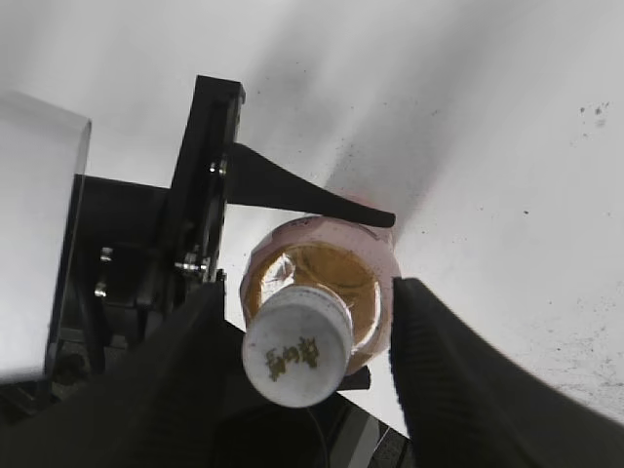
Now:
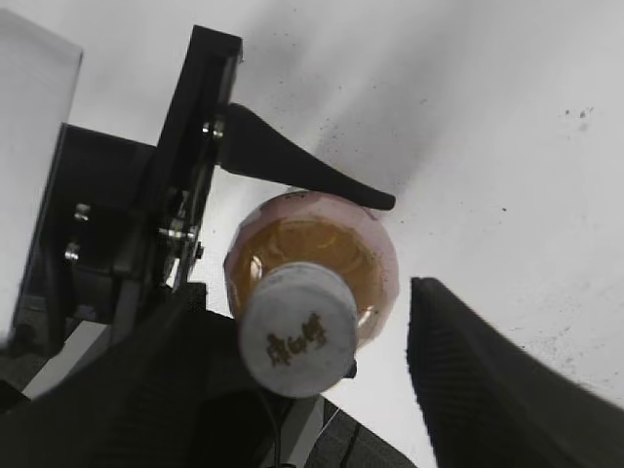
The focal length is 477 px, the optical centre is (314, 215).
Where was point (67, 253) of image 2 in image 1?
[97, 292]
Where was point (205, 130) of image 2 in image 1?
[212, 169]
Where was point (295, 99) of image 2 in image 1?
[310, 123]
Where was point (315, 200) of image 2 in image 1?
[317, 226]
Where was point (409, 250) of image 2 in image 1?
[433, 259]
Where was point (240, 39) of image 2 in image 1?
[239, 83]
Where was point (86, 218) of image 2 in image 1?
[109, 259]
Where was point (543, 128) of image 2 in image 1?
[558, 128]
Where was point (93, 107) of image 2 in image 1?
[126, 148]
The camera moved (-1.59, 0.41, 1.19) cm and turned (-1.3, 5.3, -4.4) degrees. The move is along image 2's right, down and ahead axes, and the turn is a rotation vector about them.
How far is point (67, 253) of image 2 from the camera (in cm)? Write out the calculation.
Same point in image 1: (97, 292)
Lens distortion: small
With the camera's turn undone = (97, 292) rotated by (1.3, -5.3, 4.4) degrees = (37, 265)
Disparity in x = 37 - 67 = -30 px
Pixels from centre = 37 - 314 = -277 px
Depth = (focal length * move right - pixels from centre * move ahead) / disparity = (477 * (-1.59) - (-277) * 1.19) / (-30) = (-758.43 - (-329.63)) / (-30) = -428.8 / (-30) = 14.3 cm
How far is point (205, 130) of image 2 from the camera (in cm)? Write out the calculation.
Same point in image 1: (212, 169)
Lens distortion: small
With the camera's turn undone = (212, 169) rotated by (1.3, -5.3, 4.4) degrees = (169, 147)
Disparity in x = 169 - 205 = -36 px
Pixels from centre = 169 - 314 = -145 px
Depth = (focal length * move right - pixels from centre * move ahead) / disparity = (477 * (-1.59) - (-145) * 1.19) / (-36) = (-758.43 - (-172.55)) / (-36) = -585.88 / (-36) = 16.3 cm
